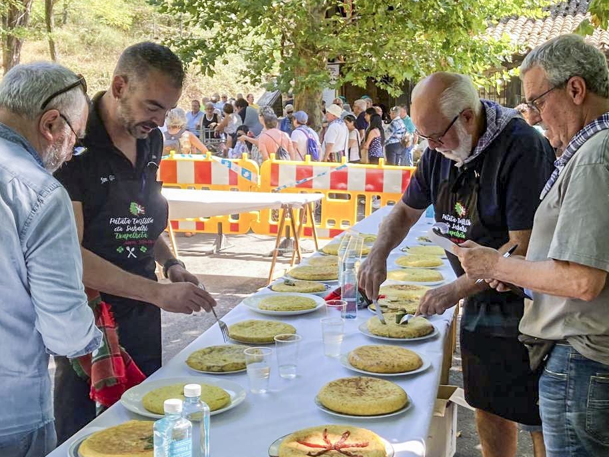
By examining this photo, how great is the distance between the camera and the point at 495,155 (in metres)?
3.18

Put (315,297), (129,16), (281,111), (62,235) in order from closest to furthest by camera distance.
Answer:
(62,235)
(315,297)
(281,111)
(129,16)

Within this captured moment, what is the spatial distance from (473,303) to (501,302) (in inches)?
6.0

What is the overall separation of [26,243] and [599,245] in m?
1.51

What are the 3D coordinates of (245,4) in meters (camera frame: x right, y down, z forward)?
(-0.80, -3.10, 11.08)

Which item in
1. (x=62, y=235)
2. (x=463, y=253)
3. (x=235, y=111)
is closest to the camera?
(x=62, y=235)

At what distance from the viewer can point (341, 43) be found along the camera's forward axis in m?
11.7

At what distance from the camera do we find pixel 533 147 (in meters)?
3.13

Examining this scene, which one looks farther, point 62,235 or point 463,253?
point 463,253

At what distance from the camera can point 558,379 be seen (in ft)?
7.78

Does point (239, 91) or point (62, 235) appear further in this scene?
point (239, 91)

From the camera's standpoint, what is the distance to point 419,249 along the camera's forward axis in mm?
5187

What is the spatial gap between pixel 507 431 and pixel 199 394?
6.49 feet

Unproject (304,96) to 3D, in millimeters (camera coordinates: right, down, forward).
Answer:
(14, -2315, 13921)

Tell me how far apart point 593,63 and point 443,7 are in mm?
9241

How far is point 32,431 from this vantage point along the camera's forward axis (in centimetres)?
212

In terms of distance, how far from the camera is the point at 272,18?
12.0 meters

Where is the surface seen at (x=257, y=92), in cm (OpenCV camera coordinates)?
(-233, -680, 3988)

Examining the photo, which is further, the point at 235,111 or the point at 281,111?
the point at 281,111

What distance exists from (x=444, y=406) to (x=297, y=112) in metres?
10.2

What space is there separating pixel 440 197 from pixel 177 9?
9270mm

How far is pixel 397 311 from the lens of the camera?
3.37 meters

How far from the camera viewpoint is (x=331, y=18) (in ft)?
41.1
